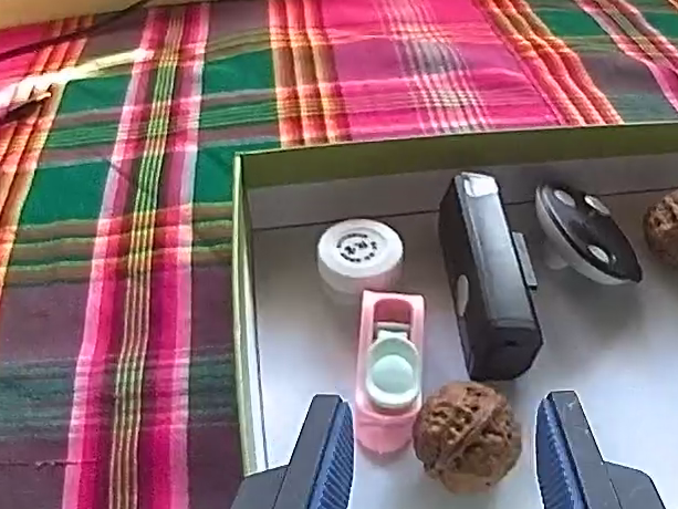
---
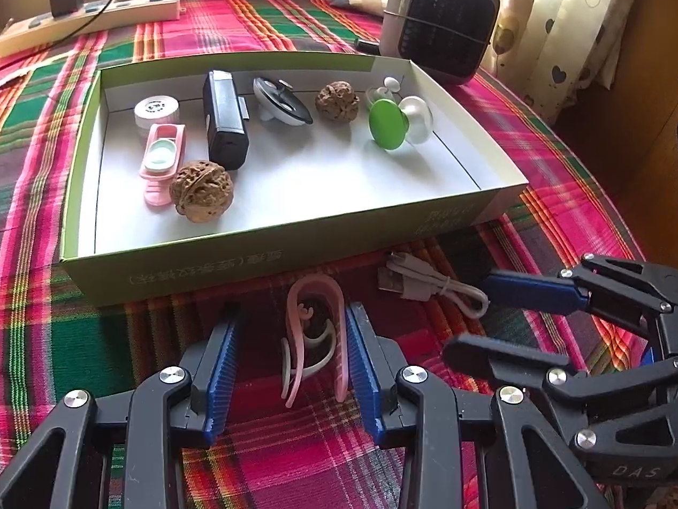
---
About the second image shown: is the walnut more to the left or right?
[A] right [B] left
B

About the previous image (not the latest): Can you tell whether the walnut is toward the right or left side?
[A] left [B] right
B

